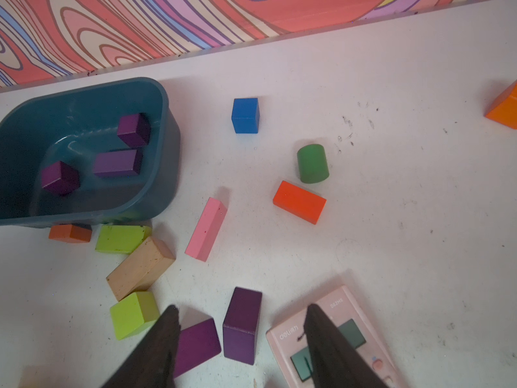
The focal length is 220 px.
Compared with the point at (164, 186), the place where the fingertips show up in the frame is lower.
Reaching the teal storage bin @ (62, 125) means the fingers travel 27 cm to the left, 3 cm up and 27 cm forward.
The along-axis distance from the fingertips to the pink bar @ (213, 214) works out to 13 cm.
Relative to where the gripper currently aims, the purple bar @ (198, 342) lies 4 cm to the left and 12 cm down.
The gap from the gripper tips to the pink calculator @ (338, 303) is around 13 cm.
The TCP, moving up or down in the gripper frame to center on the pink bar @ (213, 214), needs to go 3 cm down.
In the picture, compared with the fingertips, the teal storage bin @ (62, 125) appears higher.
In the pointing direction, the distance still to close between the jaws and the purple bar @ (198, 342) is 6 cm.
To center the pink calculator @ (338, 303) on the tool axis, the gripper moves 8 cm to the right and 8 cm down.
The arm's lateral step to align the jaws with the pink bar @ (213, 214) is 3 cm to the left.
